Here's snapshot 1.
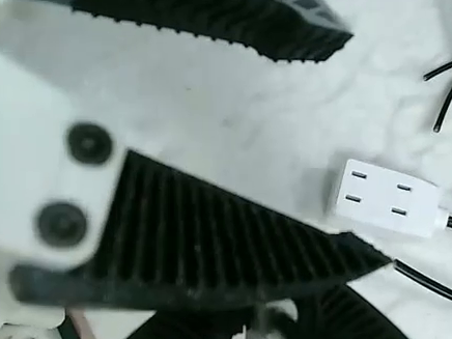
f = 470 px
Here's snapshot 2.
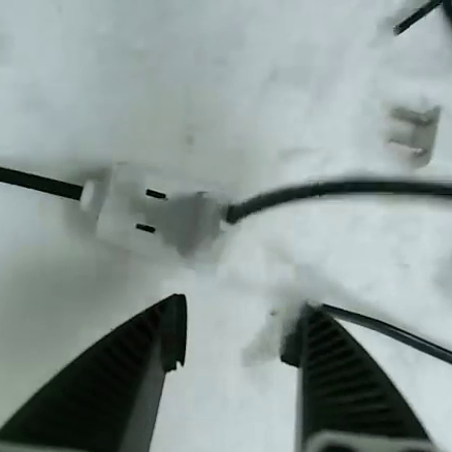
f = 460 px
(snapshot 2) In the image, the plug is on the left.
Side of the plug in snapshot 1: right.
